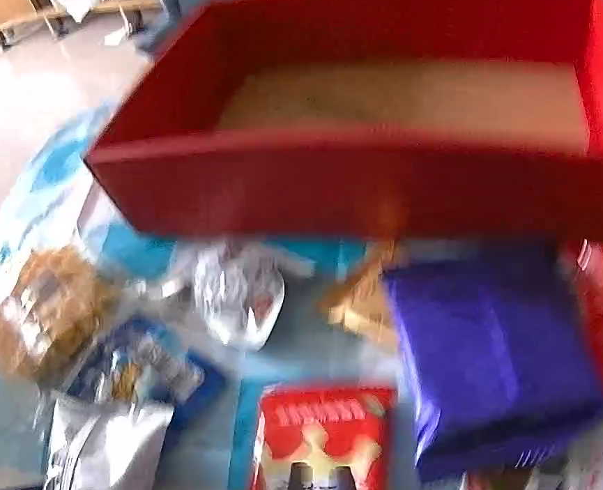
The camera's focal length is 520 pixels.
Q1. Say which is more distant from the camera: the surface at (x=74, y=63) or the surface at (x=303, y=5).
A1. The surface at (x=74, y=63) is further away.

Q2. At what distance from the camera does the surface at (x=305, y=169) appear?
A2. The camera is 0.217m from the surface at (x=305, y=169).

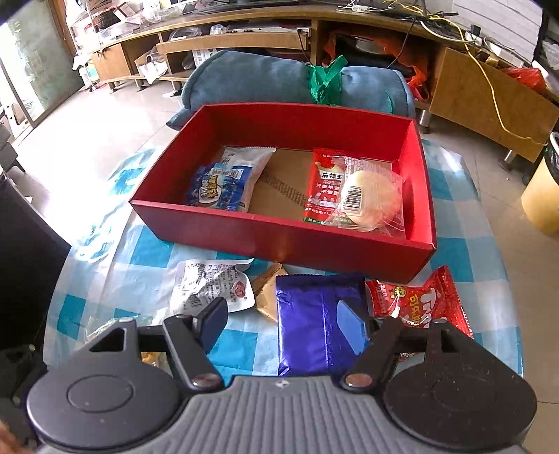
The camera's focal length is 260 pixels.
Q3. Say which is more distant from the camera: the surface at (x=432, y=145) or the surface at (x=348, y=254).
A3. The surface at (x=432, y=145) is further away.

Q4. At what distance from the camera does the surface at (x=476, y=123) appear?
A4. The camera is 0.559m from the surface at (x=476, y=123).

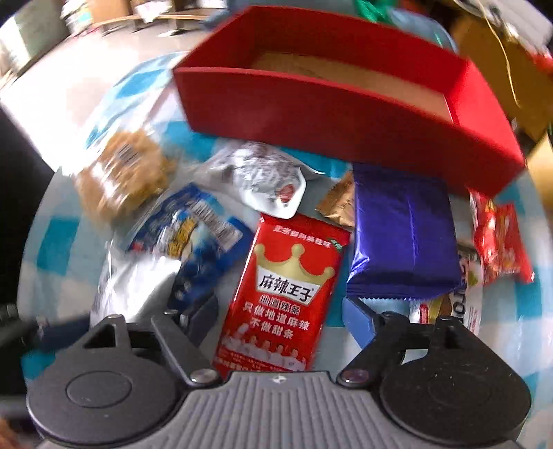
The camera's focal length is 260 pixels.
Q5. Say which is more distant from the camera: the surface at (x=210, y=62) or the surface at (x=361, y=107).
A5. The surface at (x=210, y=62) is further away.

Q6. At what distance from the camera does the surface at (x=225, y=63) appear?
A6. The camera is 0.217m from the surface at (x=225, y=63).

